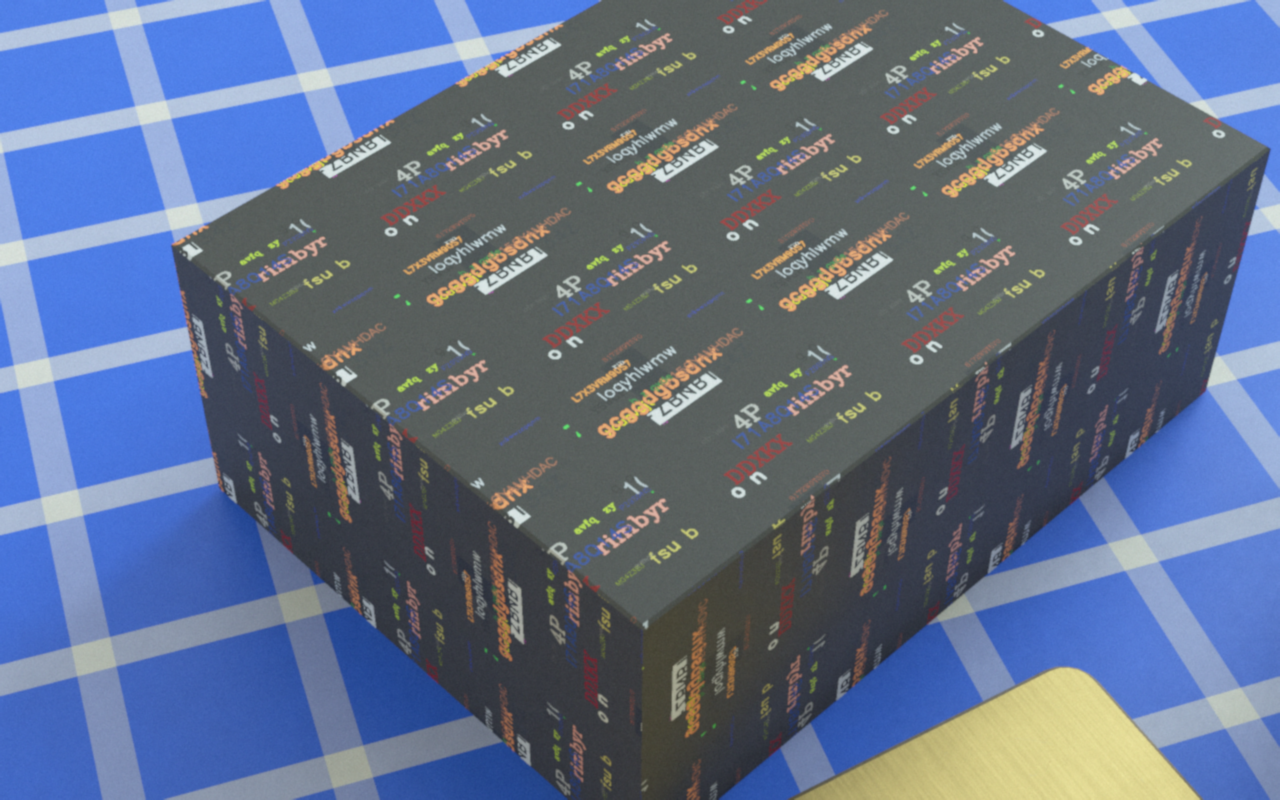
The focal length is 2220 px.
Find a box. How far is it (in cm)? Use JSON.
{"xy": [711, 355], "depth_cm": 52.2}
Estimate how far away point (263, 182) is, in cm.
70.6
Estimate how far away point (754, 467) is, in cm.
49.8
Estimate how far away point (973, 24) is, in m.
0.61
